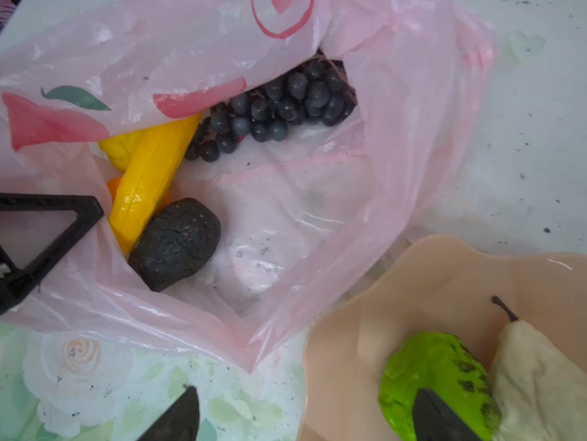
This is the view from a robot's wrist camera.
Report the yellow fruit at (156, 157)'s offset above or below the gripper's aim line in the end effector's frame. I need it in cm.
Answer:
Up by 5.1 cm
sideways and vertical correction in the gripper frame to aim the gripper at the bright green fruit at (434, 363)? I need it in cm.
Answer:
Right by 7.9 cm; down by 4.4 cm
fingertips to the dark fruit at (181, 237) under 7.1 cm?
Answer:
No
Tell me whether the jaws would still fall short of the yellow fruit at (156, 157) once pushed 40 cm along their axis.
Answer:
No
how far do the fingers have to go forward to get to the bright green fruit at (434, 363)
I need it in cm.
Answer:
Around 5.5 cm
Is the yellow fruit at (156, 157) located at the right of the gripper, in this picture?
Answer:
No
